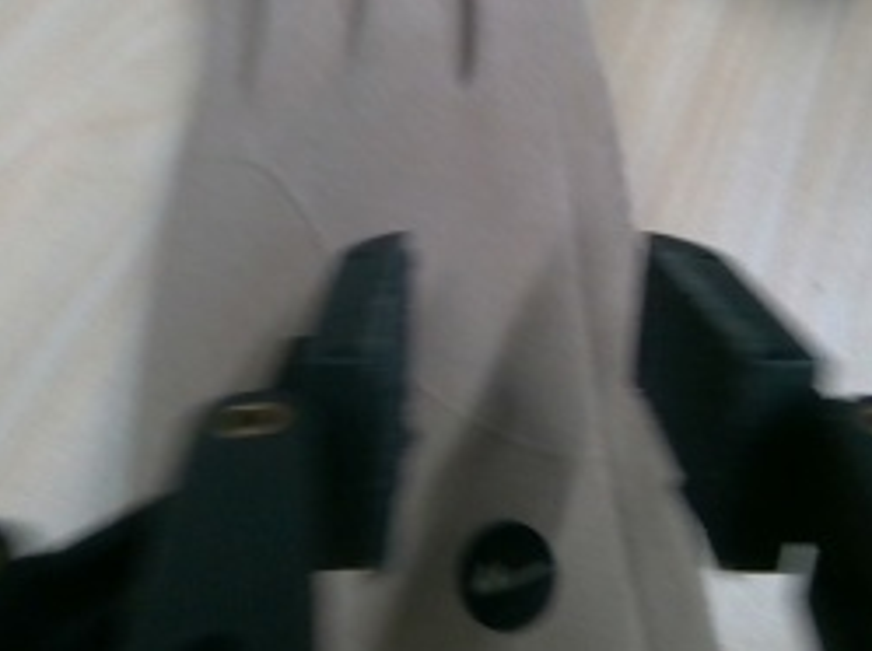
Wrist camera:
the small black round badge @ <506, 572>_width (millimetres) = 15
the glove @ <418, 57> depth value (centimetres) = 18
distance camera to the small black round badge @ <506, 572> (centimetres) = 12
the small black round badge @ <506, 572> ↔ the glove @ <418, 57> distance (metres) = 0.11
